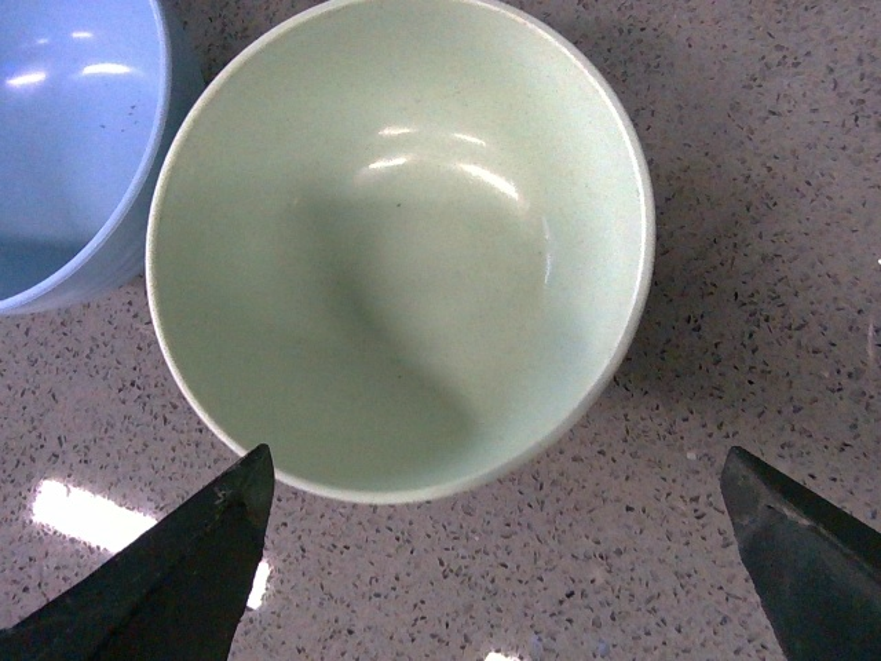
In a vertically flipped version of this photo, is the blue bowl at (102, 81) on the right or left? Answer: Left.
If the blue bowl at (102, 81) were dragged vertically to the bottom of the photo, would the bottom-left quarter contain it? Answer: Yes.
